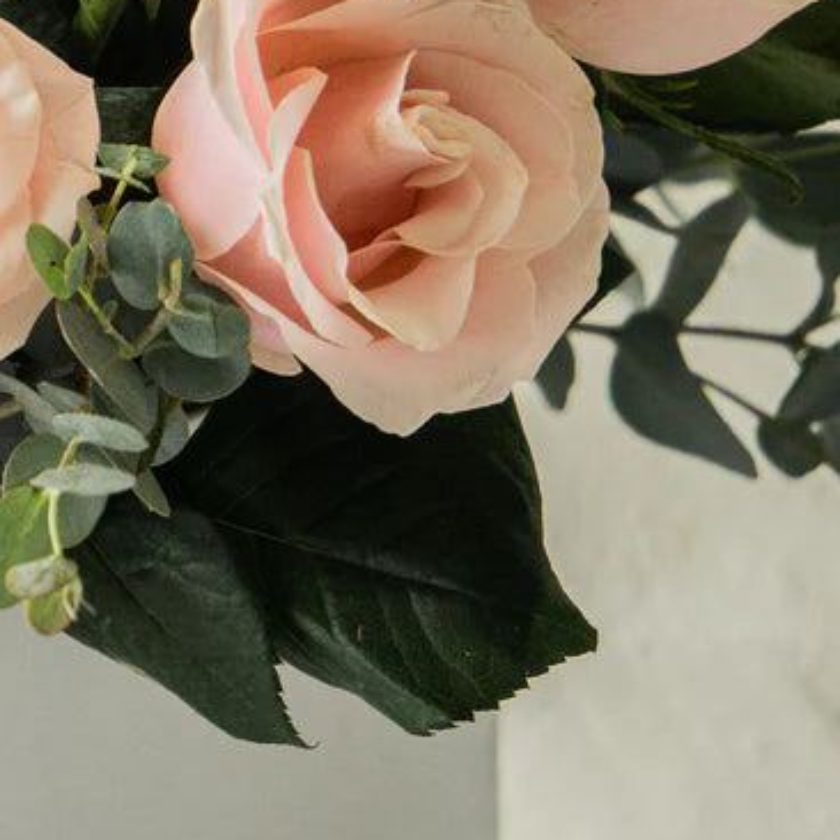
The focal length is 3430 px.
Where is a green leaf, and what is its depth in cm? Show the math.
Location: (389, 547)
Edges: (210, 418), (551, 664)
Span in pixels = sqrt((551 - 210)**2 + (664 - 418)**2) = 420 px
Real span ~ 6.5 cm
Distance = focal length * real span / span in pixels = 3430 * 6.5 / 420 = 53.1 cm
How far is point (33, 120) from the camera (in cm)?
46.8
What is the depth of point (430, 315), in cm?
45.7
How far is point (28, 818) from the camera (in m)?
0.555
